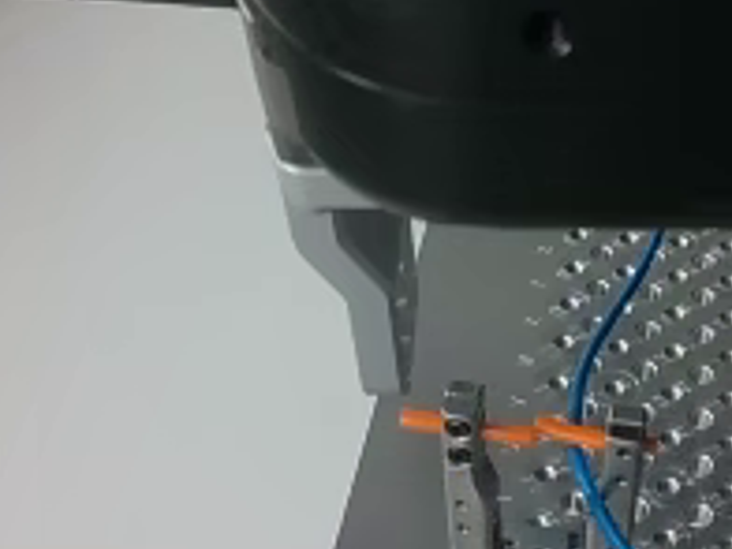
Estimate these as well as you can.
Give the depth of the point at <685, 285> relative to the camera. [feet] 1.4 feet
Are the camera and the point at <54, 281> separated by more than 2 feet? yep
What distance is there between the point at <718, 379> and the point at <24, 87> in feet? 4.8 feet
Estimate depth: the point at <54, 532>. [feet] 3.6 feet
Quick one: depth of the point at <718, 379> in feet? 1.3 feet
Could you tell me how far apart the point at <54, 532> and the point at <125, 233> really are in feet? 1.4 feet
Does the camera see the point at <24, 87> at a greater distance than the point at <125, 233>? yep
